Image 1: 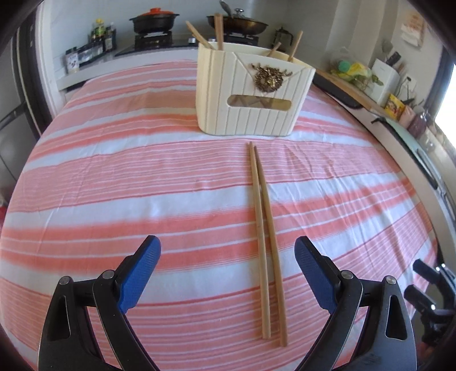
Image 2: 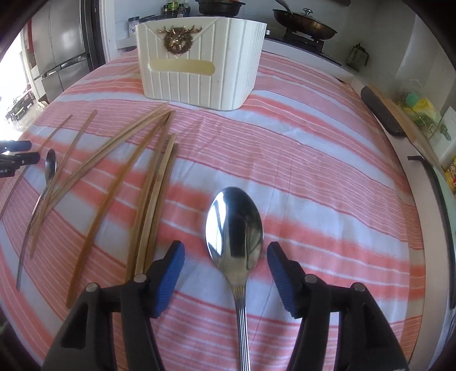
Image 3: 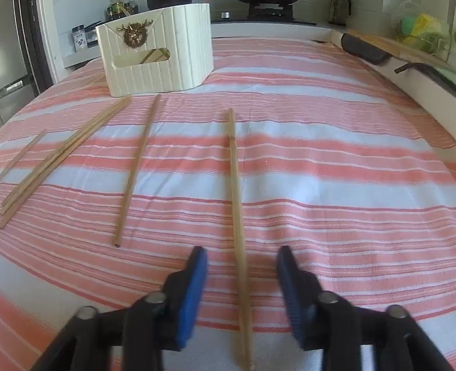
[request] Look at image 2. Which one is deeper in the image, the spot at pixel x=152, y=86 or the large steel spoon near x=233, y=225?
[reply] The spot at pixel x=152, y=86
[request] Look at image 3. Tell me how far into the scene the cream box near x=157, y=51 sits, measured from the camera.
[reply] ~27.7 cm
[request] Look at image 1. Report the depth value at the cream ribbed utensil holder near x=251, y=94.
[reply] ~20.3 cm
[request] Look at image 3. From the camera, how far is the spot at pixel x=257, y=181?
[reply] ~16.9 cm
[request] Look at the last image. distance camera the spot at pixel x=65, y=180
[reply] ~18.6 cm
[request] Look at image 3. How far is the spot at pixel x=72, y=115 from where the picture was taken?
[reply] ~30.6 cm
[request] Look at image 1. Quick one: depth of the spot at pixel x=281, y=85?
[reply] ~19.5 cm
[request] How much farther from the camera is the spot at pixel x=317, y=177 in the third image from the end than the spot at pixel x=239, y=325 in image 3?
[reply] 12.9 cm
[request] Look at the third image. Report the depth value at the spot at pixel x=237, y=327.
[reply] ~9.6 cm
